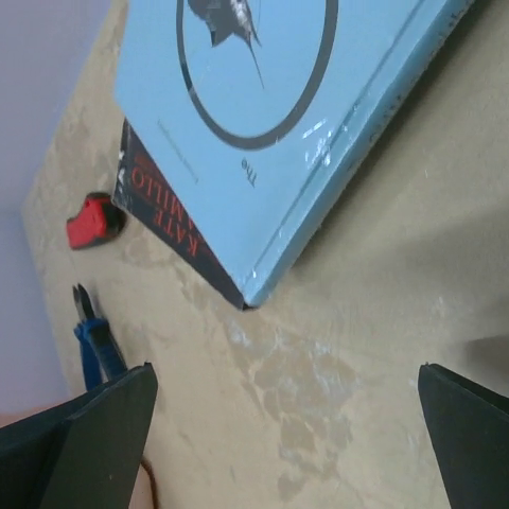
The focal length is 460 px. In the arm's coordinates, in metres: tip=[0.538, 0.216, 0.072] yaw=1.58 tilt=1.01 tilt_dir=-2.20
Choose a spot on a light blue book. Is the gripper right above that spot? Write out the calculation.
Light blue book: pixel (262, 87)
Spot straight below the gripper: (393, 336)
Error right in the image ≈ -0.038 m
Error up in the image ≈ 0.093 m
Image right, in the arm's axes = (cos(yaw), sin(yaw)) = (cos(1.58), sin(1.58)) = (-0.009, 1.000)
Image up, in the arm's axes = (-sin(yaw), cos(yaw)) = (-1.000, -0.009)
Move = error right * image right + error up * image up = -0.038 * (-0.009, 1.000) + 0.093 * (-1.000, -0.009) = (-0.093, -0.039) m
Target = tip + move = (0.538, 0.216) + (-0.093, -0.039) = (0.445, 0.177) m
Length of the move = sqrt((-0.093)^2 + (-0.039)^2) = 0.101 m
Lined up (within 0.02 m)? 0.101 >= 0.02, so no
